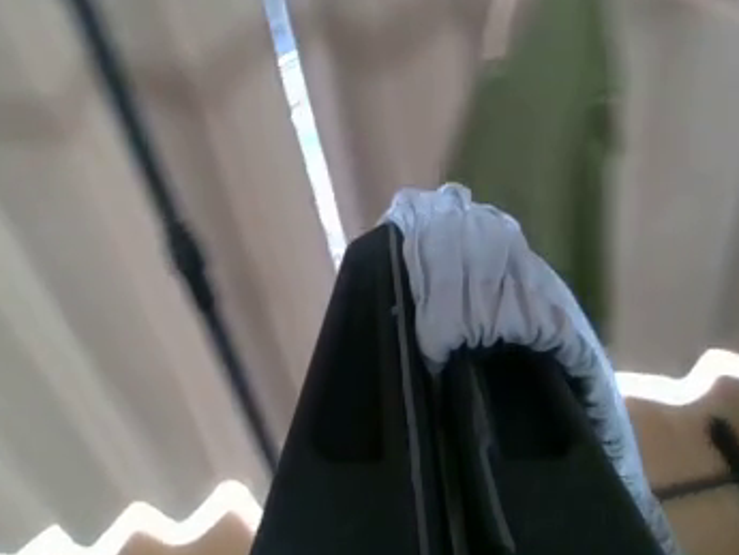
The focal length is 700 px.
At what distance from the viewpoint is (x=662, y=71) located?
2.741 ft

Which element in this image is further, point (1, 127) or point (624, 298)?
point (624, 298)

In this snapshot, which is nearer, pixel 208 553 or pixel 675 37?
pixel 675 37

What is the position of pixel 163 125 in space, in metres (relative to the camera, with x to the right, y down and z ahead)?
(-0.228, -0.168, 0.765)

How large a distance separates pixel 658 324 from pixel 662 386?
174 mm

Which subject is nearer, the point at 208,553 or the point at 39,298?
the point at 39,298

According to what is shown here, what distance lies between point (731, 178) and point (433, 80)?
467 millimetres

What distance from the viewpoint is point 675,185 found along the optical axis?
0.952 m

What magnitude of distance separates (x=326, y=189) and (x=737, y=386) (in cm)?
94.3

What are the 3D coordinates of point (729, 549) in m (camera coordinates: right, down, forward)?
(0.583, 0.442, 1.125)

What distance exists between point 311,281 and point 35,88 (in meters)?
0.414

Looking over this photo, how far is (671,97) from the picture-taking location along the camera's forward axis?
85.9 cm

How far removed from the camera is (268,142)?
80.1 cm

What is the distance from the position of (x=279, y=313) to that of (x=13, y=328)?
0.344 m

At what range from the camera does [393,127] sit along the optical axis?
0.833m

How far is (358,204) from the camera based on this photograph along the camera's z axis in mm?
885

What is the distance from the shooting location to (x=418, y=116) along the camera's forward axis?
0.829 metres

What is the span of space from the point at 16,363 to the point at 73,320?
0.374ft

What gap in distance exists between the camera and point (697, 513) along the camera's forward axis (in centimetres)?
117.3

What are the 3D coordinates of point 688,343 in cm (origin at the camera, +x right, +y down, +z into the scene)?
(54.3, 11.3, 118.9)

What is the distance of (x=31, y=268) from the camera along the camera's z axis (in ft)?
2.735
